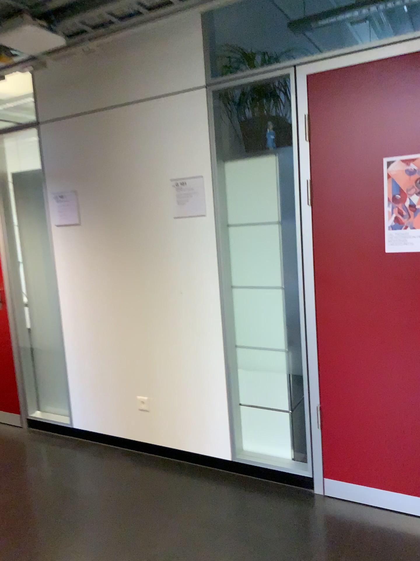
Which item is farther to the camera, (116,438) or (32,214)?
(32,214)

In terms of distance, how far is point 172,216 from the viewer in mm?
2645

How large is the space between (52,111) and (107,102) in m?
0.44

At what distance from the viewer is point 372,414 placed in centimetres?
226

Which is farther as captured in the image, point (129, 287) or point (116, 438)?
point (116, 438)

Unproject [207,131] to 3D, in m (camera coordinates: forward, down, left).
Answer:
(2.46, -0.75, 0.01)

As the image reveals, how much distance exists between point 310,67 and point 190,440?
214cm

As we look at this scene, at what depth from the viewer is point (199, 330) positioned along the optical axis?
267 centimetres

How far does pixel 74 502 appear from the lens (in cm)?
251

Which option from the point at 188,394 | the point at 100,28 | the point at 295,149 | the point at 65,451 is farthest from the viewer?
the point at 65,451

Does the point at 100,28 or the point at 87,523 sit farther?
the point at 87,523

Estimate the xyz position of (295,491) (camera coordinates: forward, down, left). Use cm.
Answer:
(247, 115, -46)

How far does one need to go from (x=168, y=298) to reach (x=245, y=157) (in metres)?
0.91

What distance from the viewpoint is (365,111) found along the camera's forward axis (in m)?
2.08

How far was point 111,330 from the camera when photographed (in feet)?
9.82

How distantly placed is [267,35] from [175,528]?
2.86 meters

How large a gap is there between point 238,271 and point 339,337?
666 mm

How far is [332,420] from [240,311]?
75 cm

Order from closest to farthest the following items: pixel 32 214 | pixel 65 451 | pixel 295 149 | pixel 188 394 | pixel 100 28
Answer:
pixel 100 28 < pixel 295 149 < pixel 188 394 < pixel 65 451 < pixel 32 214

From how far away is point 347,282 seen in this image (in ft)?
7.31

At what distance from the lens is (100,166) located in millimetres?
2844

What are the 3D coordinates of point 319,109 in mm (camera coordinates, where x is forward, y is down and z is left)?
(2180, -768, -515)

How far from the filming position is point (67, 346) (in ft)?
10.4
